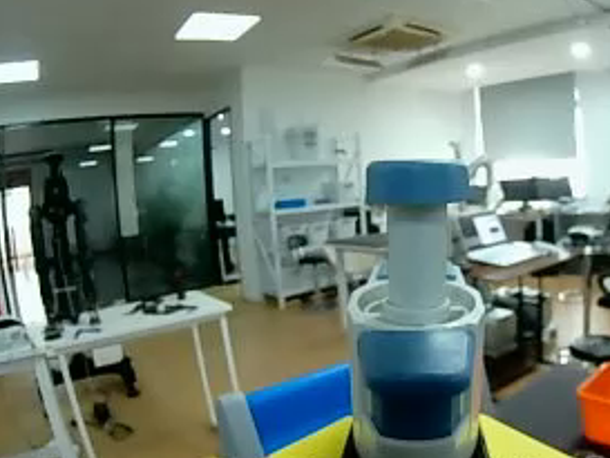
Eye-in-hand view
### The point at (x=32, y=387) closer than the point at (x=99, y=217)? Answer yes or no.
Yes

### Compare the depth of the point at (x=217, y=360) and the point at (x=70, y=280); which is closer to the camera?
The point at (x=70, y=280)

### Camera distance of the point at (x=535, y=327)?
2.74 m

### How far away from the viewer does the point at (x=588, y=266) sit?
2.45 m

### Distance between the point at (x=70, y=280) and the point at (x=99, y=217) please
2.86 m

### How much distance separates the camera from the point at (x=508, y=376)?
2.48 m

### Can you estimate how far the point at (x=535, y=327) is from the point at (x=32, y=387)?
3.60 m

### Please determine how far apart the point at (x=588, y=266) and the point at (x=508, y=376) are.
0.82 m

